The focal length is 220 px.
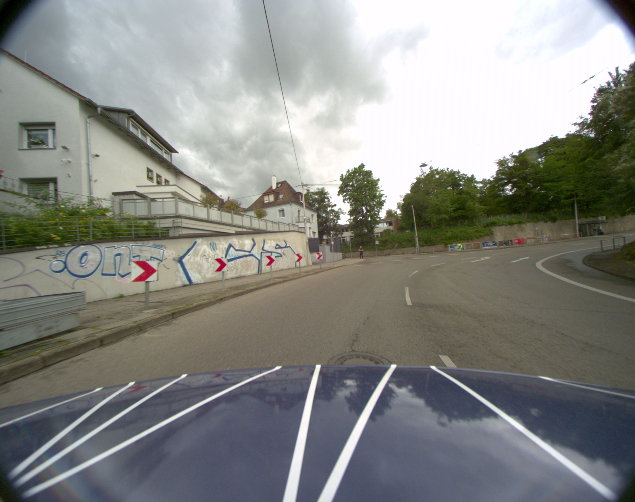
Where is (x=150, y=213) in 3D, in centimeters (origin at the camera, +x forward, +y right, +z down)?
(1113, -841, -199)

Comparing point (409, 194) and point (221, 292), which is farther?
point (409, 194)

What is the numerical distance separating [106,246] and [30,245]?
1.68 metres

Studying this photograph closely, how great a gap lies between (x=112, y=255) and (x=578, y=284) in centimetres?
1679

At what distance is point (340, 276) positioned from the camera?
469 inches

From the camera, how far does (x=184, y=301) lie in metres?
7.25

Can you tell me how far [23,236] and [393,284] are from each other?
11975mm

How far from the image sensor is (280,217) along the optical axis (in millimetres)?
32389

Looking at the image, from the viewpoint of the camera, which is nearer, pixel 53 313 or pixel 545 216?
pixel 53 313

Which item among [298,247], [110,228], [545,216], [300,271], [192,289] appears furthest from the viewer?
[545,216]

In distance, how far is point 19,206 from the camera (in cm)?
861

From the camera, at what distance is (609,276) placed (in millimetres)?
9287

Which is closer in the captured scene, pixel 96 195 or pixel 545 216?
pixel 96 195

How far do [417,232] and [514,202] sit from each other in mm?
23899

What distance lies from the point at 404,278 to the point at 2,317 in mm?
11342

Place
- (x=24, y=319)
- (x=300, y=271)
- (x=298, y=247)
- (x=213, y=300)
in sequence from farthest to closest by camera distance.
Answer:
(x=298, y=247), (x=300, y=271), (x=213, y=300), (x=24, y=319)

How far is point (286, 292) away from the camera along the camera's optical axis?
8916 mm

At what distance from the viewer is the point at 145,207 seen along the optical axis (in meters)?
11.2

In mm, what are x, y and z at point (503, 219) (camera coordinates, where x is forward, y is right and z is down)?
(36034, 29830, -5469)

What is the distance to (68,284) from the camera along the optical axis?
6.93m

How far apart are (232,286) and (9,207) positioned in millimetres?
7914

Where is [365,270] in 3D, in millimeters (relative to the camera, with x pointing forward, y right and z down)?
(13814, 2890, 1083)

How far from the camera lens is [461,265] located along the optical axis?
588 inches
